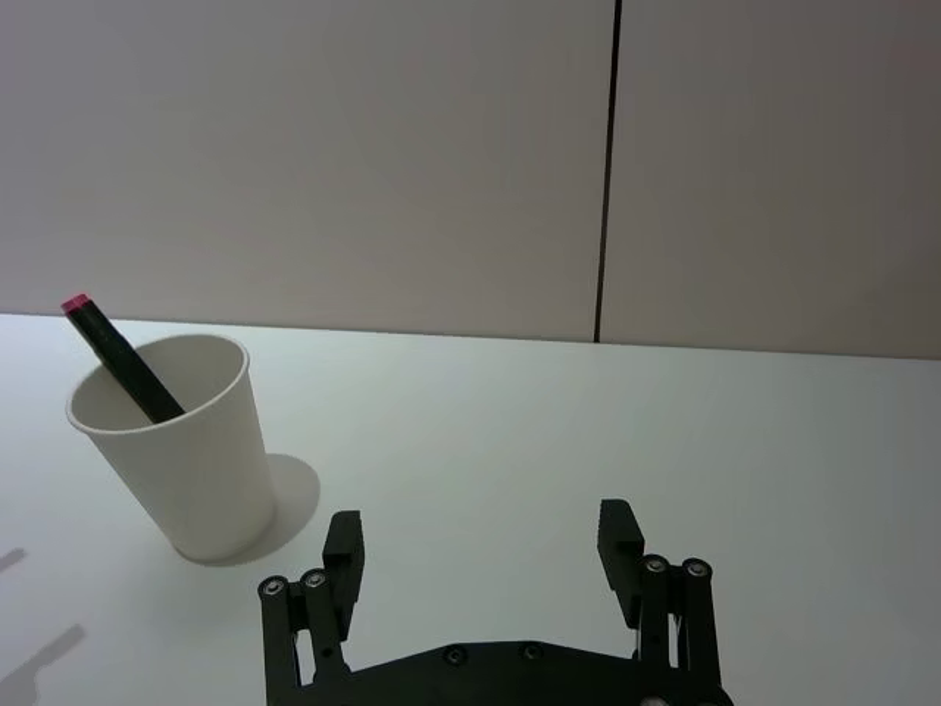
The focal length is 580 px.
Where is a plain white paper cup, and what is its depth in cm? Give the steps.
Pixel: (194, 469)
Opposite edges: (132, 490), (250, 391)
Apparent size = sqrt((250 - 132)^2 + (490 - 391)^2) = 154 px
Actual size: about 7.7 cm
Depth = focal length * actual size / apparent size = 580 * 7.7 / 154 = 29.0 cm
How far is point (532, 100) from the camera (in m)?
0.397
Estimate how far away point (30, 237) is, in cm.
54.2
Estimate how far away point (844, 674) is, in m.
0.270
